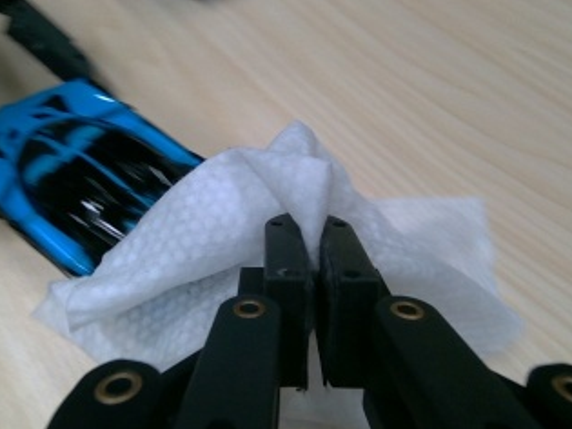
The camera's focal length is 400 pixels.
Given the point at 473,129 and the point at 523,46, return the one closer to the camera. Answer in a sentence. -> It's the point at 473,129.
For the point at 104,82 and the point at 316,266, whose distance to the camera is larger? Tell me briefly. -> The point at 104,82.
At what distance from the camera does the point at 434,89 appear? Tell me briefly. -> Roughly 20.8 centimetres.
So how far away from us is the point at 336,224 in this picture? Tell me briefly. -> Somewhere near 9.6 centimetres.
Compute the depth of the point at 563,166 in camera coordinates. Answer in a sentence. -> I'd estimate 18.9 centimetres.
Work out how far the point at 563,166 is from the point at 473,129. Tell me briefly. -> Just about 4.3 centimetres.
